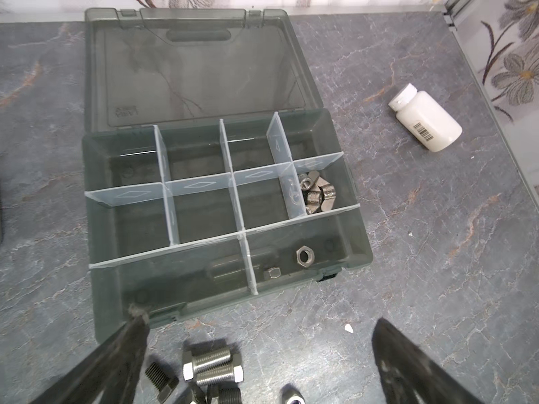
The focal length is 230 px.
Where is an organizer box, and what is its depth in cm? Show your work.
Pixel: (361, 234)
Endpoints: (83, 179), (330, 116)
Size in pixels = √((330 − 83)² + (179 − 116)²) = 255 px
Real size ≈ 29.6 cm
Depth = focal length × real size / size in pixels = 230 × 29.6 / 255 = 26.7 cm
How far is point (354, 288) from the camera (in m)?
0.305
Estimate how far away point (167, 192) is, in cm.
23.9
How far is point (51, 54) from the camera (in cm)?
29.9
